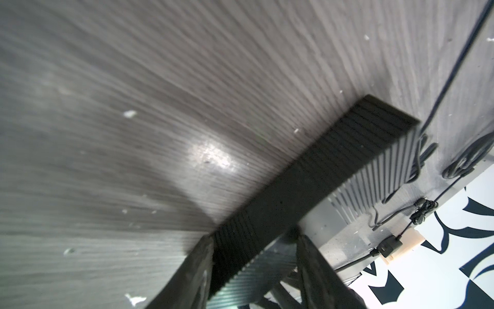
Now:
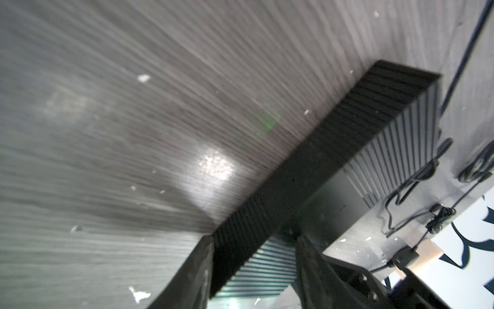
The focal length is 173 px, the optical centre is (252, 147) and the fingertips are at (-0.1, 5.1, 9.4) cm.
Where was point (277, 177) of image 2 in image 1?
[266, 196]
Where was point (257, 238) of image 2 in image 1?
[253, 249]
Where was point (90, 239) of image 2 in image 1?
[84, 258]
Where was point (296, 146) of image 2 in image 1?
[287, 162]
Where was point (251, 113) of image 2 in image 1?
[241, 136]
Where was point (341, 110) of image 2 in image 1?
[329, 137]
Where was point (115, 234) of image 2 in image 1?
[109, 252]
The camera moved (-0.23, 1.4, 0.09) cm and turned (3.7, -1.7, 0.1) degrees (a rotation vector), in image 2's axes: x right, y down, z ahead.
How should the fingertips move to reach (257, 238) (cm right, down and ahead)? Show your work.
Match in image 1: (253, 249)
Lens distortion: small
With the camera's turn undone = (253, 249) rotated by (-3.7, 1.7, -0.1) degrees = (258, 265)
Parallax in y = 265 - 238 = 27 px
Pixels from centre = 265 - 147 = 118 px
Depth = (focal length * move down - pixels from centre * move ahead) / parallax = (173 * 1.4 - 118 * 0.09) / 27 = (242.2 - 10.62) / 27 = 231.58 / 27 = 8.6 cm
Right of the camera ≈ 0.2 cm
Down from the camera ≈ 4.2 cm
Offset = (right, down, depth) - fingertips = (0.2, 4.2, 8.6) - (-0.1, 5.1, 9.4) = (0.3, -0.9, -0.8) cm
Between the fingers? maybe
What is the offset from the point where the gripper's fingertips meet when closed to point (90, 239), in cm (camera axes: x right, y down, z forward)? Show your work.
Match in image 1: (84, 258)
Lens distortion: small
With the camera's turn undone = (84, 258) rotated by (-3.7, 1.7, -0.1) degrees = (87, 271)
Parallax in y = 271 - 239 = 32 px
Pixels from centre = 271 - 147 = 124 px
Depth = (focal length * move down - pixels from centre * move ahead) / parallax = (173 * 1.4 - 124 * 0.09) / 32 = (242.2 - 11.16) / 32 = 231.04 / 32 = 7.2 cm
Right of the camera ≈ -6.8 cm
Down from the camera ≈ 3.6 cm
Offset = (right, down, depth) - fingertips = (-6.8, 3.6, 7.2) - (-0.1, 5.1, 9.4) = (-6.7, -1.5, -2.2) cm
Between the fingers? no
